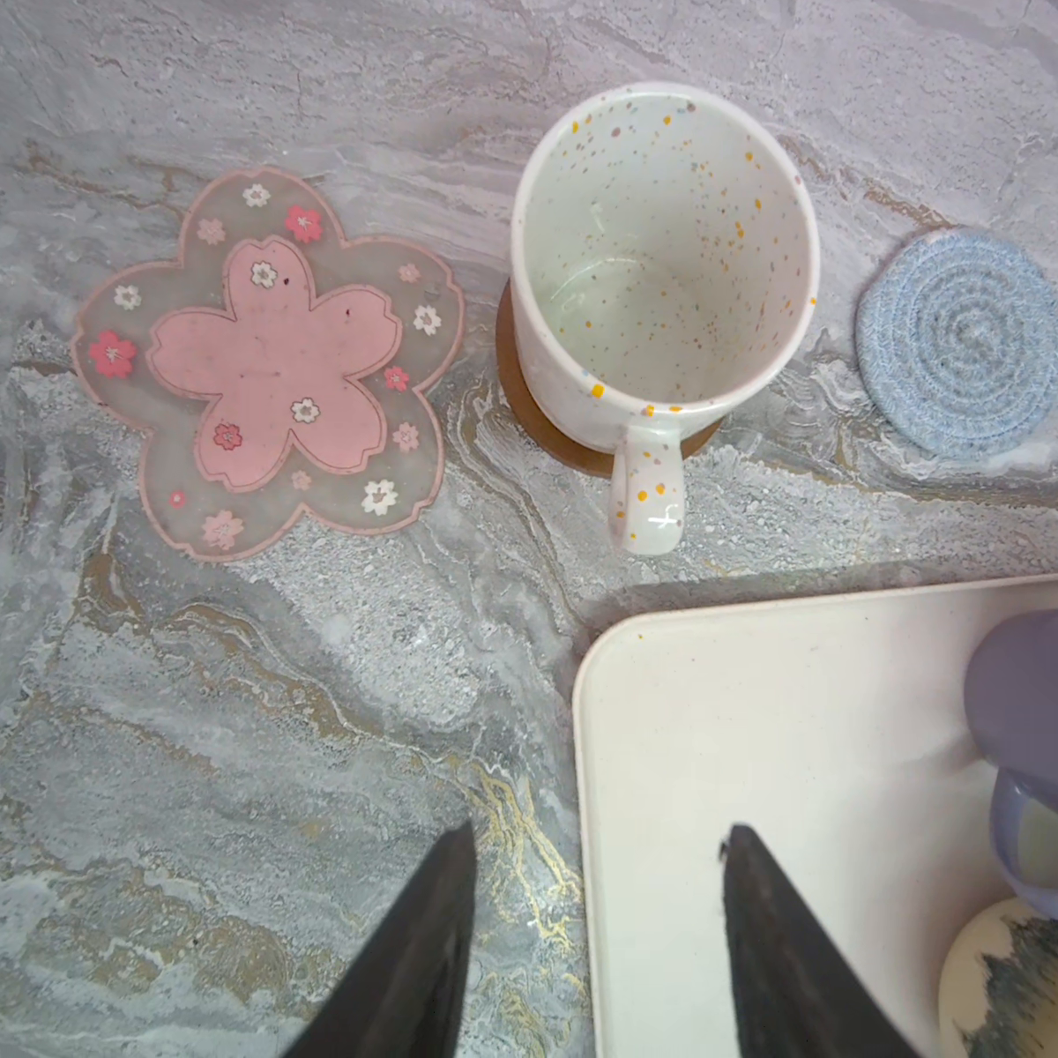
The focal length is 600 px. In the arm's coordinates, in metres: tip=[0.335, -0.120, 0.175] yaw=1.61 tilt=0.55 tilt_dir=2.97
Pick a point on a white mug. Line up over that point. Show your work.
White mug: at (662, 207)
Going straight down, the gripper lands at: (546, 675)
Gap right in the picture: about 0.041 m
Gap up in the picture: about 0.167 m
Picture right, in the arm's axes = (cos(yaw), sin(yaw)) = (cos(1.61), sin(1.61)) = (-0.039, 0.999)
Picture up, in the arm's axes = (-sin(yaw), cos(yaw)) = (-0.999, -0.039)
Move = gap right * picture right + gap up * picture up = 0.041 * (-0.039, 0.999) + 0.167 * (-0.999, -0.039) = (-0.168, 0.034) m
New position = tip + move = (0.335, -0.120) + (-0.168, 0.034) = (0.167, -0.086) m
Length of the move = sqrt((-0.168)^2 + 0.034^2) = 0.171 m
Lined up before the move (within 0.02 m)? 0.171 >= 0.02, so no
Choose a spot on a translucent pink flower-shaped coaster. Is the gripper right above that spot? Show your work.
Translucent pink flower-shaped coaster: at (268, 350)
Going straight down, the gripper lands at: (546, 675)
Gap right in the picture: about -0.116 m
Gap up in the picture: about 0.130 m
Picture right, in the arm's axes = (cos(yaw), sin(yaw)) = (cos(1.61), sin(1.61)) = (-0.039, 0.999)
Picture up, in the arm's axes = (-sin(yaw), cos(yaw)) = (-0.999, -0.039)
Move = gap right * picture right + gap up * picture up = -0.116 * (-0.039, 0.999) + 0.130 * (-0.999, -0.039) = (-0.125, -0.121) m
New position = tip + move = (0.335, -0.120) + (-0.125, -0.121) = (0.210, -0.241) m
Length of the move = sqrt((-0.125)^2 + (-0.121)^2) = 0.174 m
Lined up (within 0.02 m)? 0.174 >= 0.02, so no
